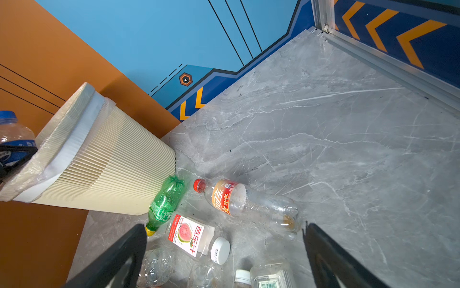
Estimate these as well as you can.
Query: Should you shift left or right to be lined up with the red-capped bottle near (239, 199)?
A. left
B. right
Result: B.
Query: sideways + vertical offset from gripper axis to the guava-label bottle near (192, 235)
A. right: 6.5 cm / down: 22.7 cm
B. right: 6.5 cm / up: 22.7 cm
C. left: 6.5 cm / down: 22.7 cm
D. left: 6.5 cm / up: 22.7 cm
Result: C.
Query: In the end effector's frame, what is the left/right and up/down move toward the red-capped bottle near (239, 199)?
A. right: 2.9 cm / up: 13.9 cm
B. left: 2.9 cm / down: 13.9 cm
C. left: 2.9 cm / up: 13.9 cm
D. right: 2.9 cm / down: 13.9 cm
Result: D.
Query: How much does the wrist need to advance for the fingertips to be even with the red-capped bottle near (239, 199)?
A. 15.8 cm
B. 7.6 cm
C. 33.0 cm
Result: A.
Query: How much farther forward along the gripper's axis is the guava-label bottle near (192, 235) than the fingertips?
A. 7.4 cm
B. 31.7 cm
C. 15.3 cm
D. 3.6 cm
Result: C.
